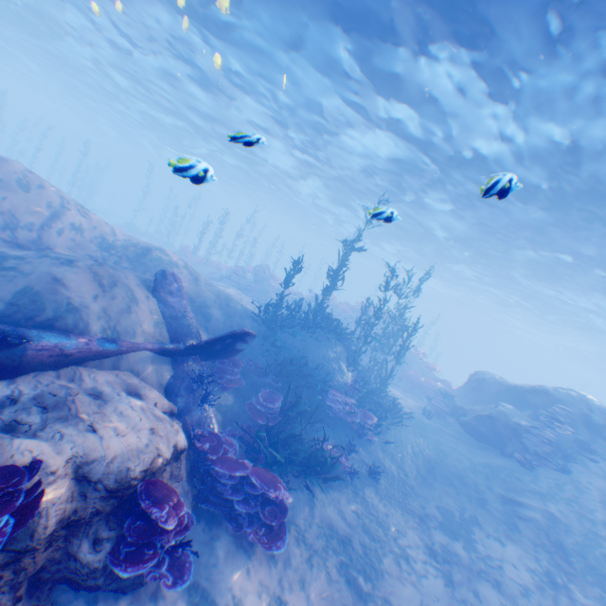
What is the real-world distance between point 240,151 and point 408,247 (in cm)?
2130

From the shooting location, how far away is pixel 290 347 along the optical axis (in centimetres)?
1174

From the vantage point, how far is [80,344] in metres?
5.71

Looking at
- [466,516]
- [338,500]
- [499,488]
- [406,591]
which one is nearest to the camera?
[406,591]

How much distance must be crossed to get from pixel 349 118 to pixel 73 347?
1643 cm

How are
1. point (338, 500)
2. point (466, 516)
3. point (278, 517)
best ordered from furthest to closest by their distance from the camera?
point (466, 516)
point (338, 500)
point (278, 517)

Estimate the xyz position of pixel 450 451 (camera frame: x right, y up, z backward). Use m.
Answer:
(5.96, -6.00, -12.27)

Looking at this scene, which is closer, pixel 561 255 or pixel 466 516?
pixel 466 516

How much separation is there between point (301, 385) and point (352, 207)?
23985 millimetres

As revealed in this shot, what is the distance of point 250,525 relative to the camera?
608cm

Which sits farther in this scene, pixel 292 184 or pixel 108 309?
pixel 292 184

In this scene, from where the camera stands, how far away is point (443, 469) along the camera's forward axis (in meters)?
11.0

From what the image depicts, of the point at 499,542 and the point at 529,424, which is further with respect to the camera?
the point at 529,424

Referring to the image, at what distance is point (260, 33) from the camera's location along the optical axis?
13.1 meters

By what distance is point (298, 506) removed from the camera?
7.50 metres

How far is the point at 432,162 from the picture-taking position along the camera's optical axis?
16500 mm

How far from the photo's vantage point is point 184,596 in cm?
491

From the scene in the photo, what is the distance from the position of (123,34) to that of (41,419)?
24.4 meters

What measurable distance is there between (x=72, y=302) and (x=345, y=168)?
20.7m

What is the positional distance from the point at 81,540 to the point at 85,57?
3523 centimetres

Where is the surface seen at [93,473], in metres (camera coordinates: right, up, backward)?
(-2.71, -2.21, -3.91)

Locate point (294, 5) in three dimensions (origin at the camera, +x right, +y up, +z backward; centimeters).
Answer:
(-33, 1080, -1098)

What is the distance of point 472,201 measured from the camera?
60.6ft
